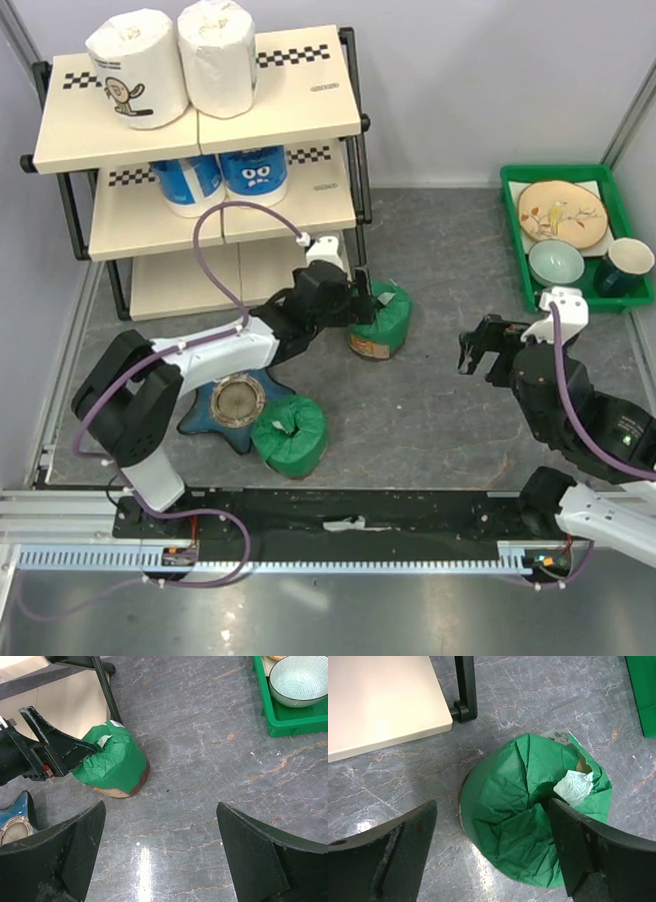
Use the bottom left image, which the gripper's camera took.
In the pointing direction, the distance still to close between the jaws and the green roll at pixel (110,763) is 151 mm.
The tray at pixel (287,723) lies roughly 307 mm from the fingertips.
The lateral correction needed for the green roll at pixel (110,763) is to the left.
